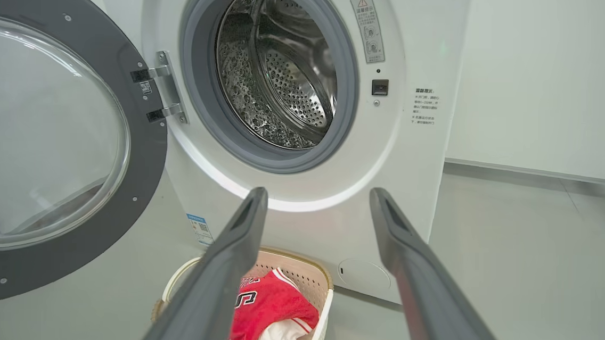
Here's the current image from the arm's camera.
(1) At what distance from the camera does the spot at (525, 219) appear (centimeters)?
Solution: 73 centimeters or so.
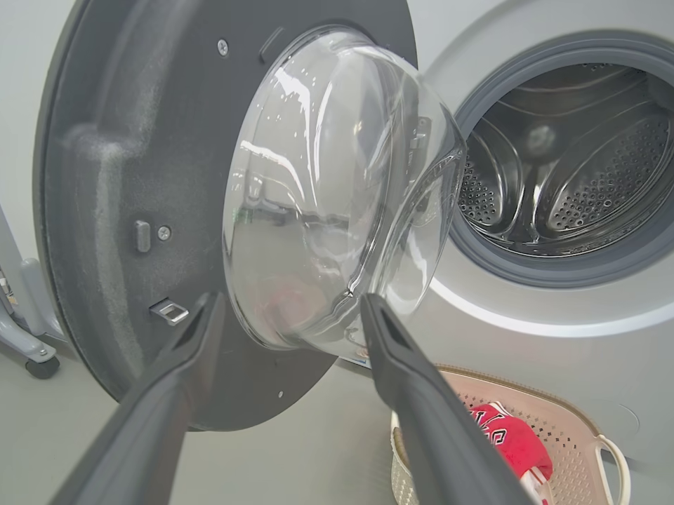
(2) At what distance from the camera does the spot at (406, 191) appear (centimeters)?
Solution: 28 centimeters or so.
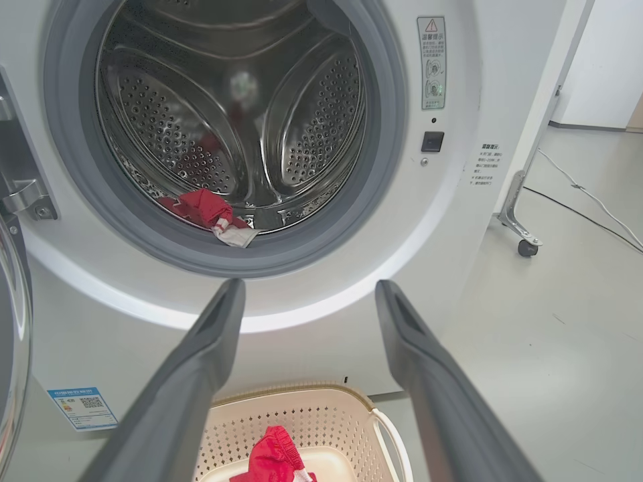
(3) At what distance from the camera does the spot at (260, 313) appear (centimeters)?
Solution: 42 centimeters or so.
